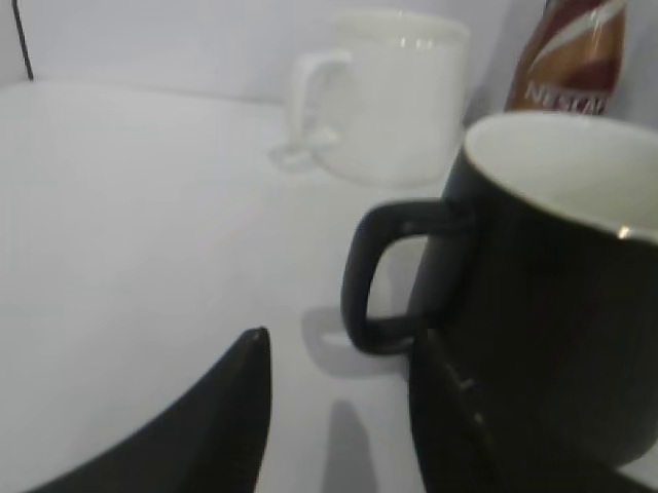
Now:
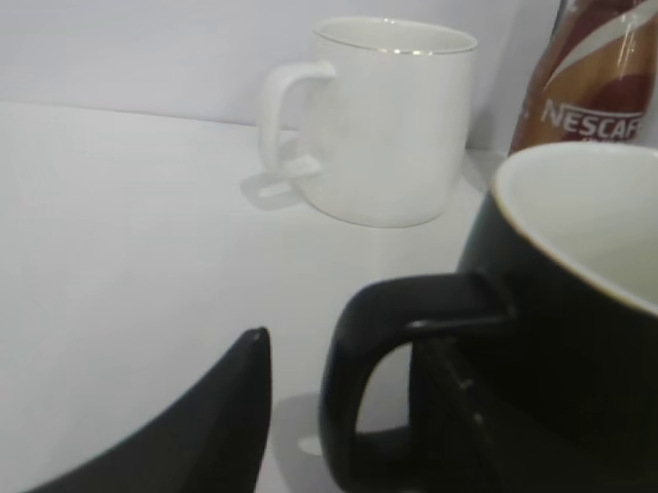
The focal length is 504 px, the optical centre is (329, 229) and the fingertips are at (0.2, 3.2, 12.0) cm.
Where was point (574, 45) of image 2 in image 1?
[551, 36]
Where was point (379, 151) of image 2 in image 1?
[386, 124]
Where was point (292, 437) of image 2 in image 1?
[318, 332]
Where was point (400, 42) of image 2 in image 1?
[405, 34]
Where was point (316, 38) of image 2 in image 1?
[335, 31]
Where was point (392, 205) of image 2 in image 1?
[396, 169]
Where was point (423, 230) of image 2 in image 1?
[422, 190]
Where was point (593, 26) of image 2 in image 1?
[567, 21]
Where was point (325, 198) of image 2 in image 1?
[340, 163]
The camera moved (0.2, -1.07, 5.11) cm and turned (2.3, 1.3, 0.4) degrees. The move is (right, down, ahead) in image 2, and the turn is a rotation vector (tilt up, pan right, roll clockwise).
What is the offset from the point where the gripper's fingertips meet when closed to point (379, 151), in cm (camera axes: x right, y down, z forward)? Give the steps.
In image 1: (386, 124)
Lens distortion: small
With the camera's turn undone = (386, 124) rotated by (-2.3, -1.3, -0.4) degrees = (373, 145)
Shift in x = 373 - 379 = -6 px, too small to triangulate
Estimated depth ≈ 23.7 cm
Right of the camera = (x - centre x) × depth / focal length = (379 - 329) × 23.7 / 504 = 2.4 cm
Down from the camera = (y - centre y) × depth / focal length = (151 - 229) × 23.7 / 504 = -3.7 cm
Offset = (right, down, depth) - fingertips = (2.4, -3.7, 23.7) - (0.2, 3.2, 12.0) = (2.2, -6.9, 11.7) cm
Between the fingers? no
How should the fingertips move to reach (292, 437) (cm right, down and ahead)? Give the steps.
In image 1: (318, 332)
Lens distortion: small
With the camera's turn undone = (318, 332) rotated by (-2.3, -1.3, -0.4) degrees = (307, 353)
Shift in y = 353 - 437 = -84 px
Pixels from centre = 353 - 229 = 124 px
Depth = (focal length × move down - pixels from centre × move ahead) / shift = (504 × (-1.07) - 124 × 5.11) / (-84) = (-539.28 - 633.64) / (-84) = -1172.92 / (-84) = 14.0 cm
Right of the camera = (x - centre x) × depth / focal length = (292 - 329) × 14.0 / 504 = -1.0 cm
Down from the camera = (y - centre y) × depth / focal length = (437 - 229) × 14.0 / 504 = 5.8 cm
Offset = (right, down, depth) - fingertips = (-1.0, 5.8, 14.0) - (0.2, 3.2, 12.0) = (-1.2, 2.6, 2.0) cm
Between the fingers? no
